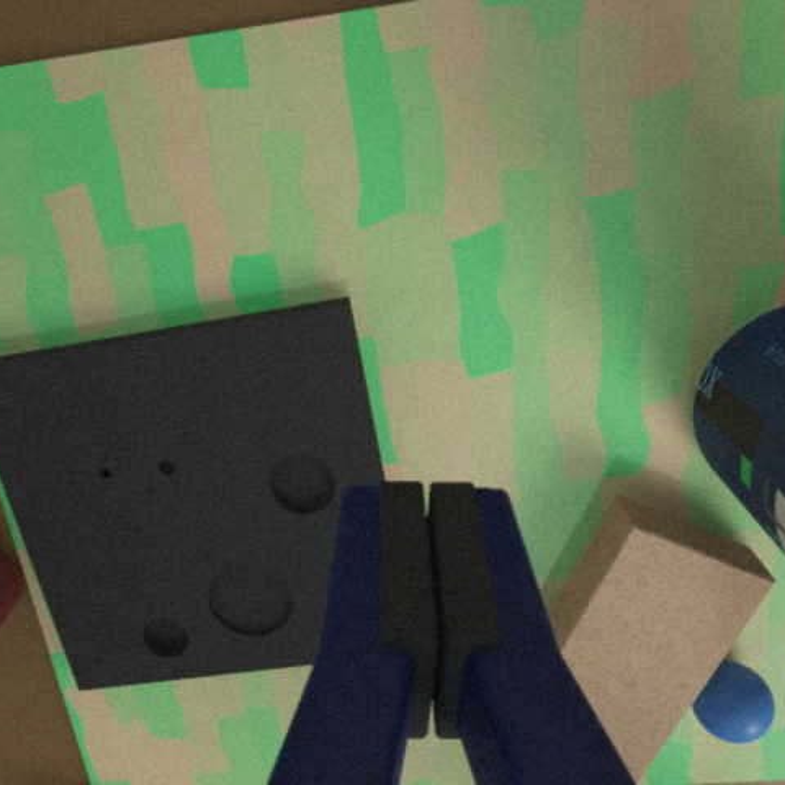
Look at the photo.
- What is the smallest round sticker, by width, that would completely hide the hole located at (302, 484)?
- 2.5 centimeters
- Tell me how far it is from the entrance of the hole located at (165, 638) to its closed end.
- 0.7 centimeters
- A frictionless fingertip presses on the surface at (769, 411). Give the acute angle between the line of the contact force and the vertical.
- 90 deg
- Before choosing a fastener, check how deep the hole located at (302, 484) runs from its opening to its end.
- 0.6 centimeters
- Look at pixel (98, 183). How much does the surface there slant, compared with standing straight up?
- 90 deg
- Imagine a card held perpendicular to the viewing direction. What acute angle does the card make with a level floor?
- 19 deg
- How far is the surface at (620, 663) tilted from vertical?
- 90 deg
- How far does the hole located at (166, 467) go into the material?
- 0.4 centimeters
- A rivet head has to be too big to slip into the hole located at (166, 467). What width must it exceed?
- 0.6 centimeters
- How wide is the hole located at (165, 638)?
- 1.9 centimeters
